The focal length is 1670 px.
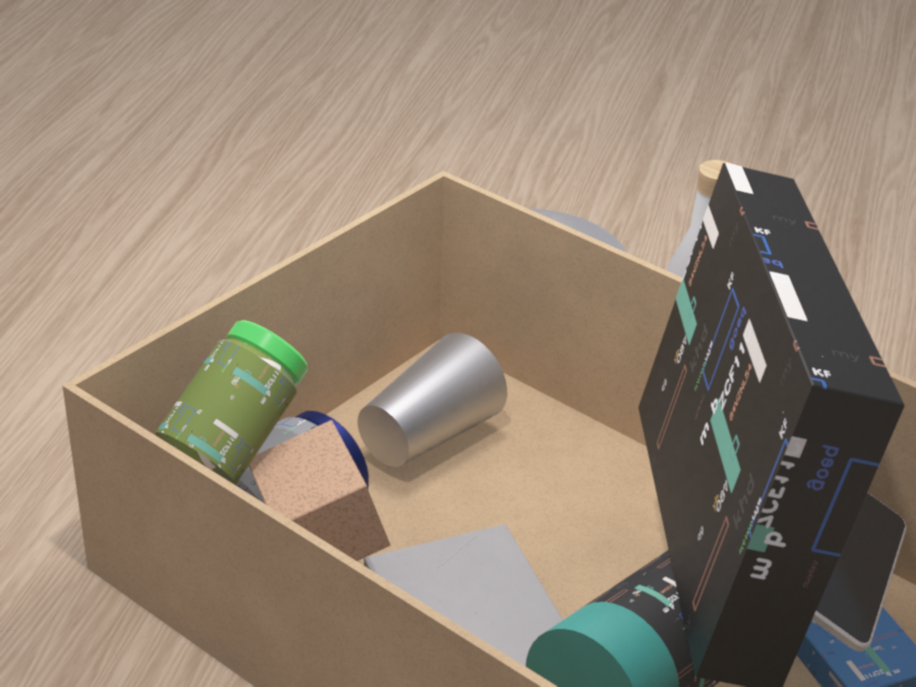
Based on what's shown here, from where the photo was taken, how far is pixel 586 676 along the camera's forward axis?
39.66 inches

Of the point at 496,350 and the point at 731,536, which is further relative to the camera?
the point at 496,350

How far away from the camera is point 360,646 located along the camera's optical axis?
1036 mm

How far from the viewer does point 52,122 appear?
1.796 metres

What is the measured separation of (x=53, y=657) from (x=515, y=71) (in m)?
0.991

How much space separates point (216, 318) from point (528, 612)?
0.313 m

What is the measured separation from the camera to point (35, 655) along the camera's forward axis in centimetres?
116.8

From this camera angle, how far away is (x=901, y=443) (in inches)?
47.10

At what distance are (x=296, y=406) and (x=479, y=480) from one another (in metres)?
0.161

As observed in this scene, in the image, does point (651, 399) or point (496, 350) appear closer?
point (651, 399)

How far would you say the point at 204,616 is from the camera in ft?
3.783

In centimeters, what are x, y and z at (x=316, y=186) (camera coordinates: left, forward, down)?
(14.4, 170.1, -16.0)

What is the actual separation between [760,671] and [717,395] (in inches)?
6.81

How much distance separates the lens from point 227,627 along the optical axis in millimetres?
1138

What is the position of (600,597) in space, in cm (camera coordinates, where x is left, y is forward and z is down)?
(-8.9, 104.9, 15.9)

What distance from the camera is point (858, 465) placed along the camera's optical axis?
0.894m

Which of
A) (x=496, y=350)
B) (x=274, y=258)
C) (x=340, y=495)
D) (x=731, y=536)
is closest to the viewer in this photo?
(x=731, y=536)

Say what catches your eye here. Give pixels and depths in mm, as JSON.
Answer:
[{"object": "box", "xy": [321, 491], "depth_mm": 1101}]
